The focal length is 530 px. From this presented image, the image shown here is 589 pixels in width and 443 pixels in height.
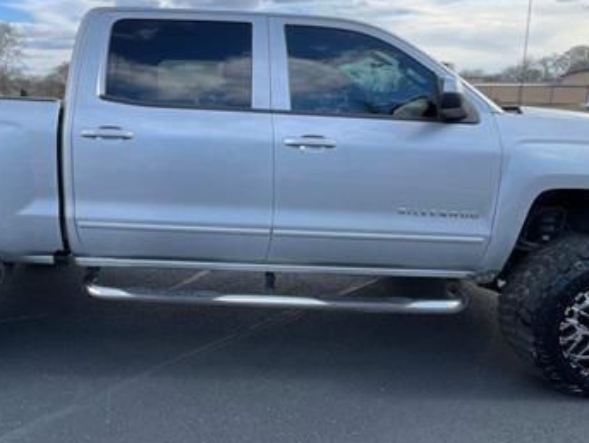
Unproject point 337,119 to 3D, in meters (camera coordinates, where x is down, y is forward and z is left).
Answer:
(-0.60, 3.07, -0.24)

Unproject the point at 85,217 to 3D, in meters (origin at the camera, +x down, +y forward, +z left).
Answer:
(-0.03, 2.96, 1.23)

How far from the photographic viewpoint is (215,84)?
3.07m

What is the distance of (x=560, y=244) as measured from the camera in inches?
131

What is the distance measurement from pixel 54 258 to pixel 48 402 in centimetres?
84

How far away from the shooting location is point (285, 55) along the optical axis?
3.12 m

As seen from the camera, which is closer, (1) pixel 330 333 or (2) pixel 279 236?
(2) pixel 279 236

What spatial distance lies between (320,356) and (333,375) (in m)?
0.23

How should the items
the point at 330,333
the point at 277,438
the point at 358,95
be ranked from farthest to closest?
the point at 330,333, the point at 358,95, the point at 277,438

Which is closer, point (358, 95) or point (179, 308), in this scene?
point (358, 95)

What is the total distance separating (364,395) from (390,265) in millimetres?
769

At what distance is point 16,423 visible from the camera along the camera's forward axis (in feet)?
8.46

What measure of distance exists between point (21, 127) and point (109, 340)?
1.52m

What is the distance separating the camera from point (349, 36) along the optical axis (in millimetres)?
3202

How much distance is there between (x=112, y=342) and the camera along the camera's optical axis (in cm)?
346

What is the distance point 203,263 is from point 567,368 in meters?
2.12

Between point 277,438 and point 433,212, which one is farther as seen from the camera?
point 433,212

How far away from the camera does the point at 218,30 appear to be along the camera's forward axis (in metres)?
3.12

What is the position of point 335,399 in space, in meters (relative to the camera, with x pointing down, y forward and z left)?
(0.98, 3.06, -0.21)

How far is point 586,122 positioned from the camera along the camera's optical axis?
10.9ft

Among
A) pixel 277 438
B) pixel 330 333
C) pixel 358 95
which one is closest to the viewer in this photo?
pixel 277 438

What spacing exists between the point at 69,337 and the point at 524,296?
9.35 feet

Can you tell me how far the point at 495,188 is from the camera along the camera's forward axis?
3200 mm
